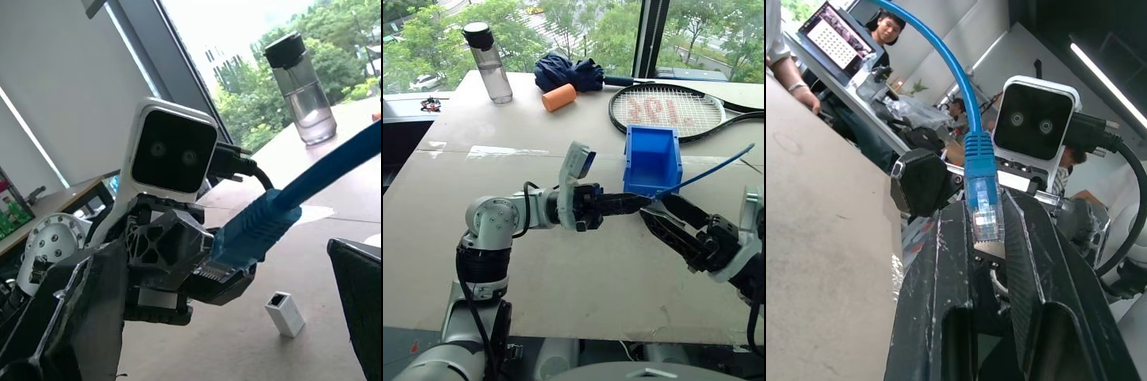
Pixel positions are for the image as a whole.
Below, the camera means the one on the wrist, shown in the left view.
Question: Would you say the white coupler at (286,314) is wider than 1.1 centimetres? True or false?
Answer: True.

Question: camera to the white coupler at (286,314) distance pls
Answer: Approximately 29.0 centimetres.

